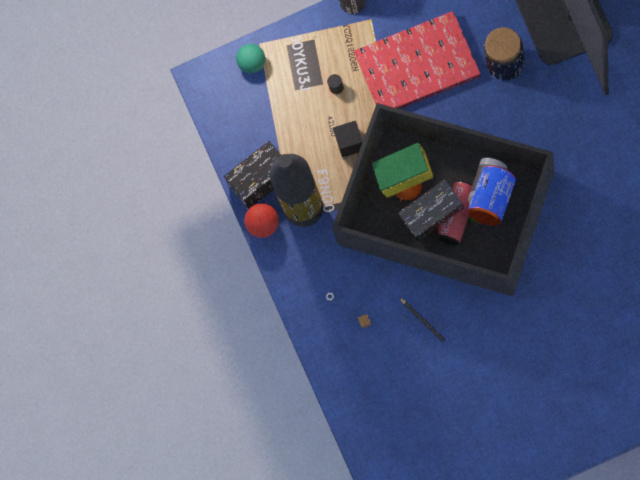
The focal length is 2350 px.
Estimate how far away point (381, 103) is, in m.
5.210
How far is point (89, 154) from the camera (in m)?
5.936
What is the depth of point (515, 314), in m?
5.047
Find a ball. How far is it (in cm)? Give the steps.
Position in the image: (250, 58)
Edge pixels: (240, 48), (261, 68)
Size in the image = sqrt((261 - 240)^2 + (68 - 48)^2) = 29 px
Real size: about 6.5 cm
Distance = focal length * real size / size in the image = 2350 * 6.5 / 29 = 526.7 cm
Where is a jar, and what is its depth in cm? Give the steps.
Position in the image: (504, 54)
Edge pixels: (485, 56), (523, 51)
Size in the image = sqrt((523 - 485)^2 + (56 - 51)^2) = 38 px
Real size: about 8.5 cm
Distance = focal length * real size / size in the image = 2350 * 8.5 / 38 = 525.7 cm
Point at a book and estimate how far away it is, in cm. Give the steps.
Position in the image: (417, 62)
Edge pixels: (367, 83), (466, 44)
Size in the image = sqrt((466 - 367)^2 + (83 - 44)^2) = 106 px
Real size: about 23.6 cm
Distance = focal length * real size / size in the image = 2350 * 23.6 / 106 = 523.2 cm
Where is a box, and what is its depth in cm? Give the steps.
Position in the image: (253, 175)
Edge pixels: (246, 159), (271, 191)
Size in the image = sqrt((271 - 246)^2 + (191 - 159)^2) = 41 px
Real size: about 9.2 cm
Distance = focal length * real size / size in the image = 2350 * 9.2 / 41 = 527.3 cm
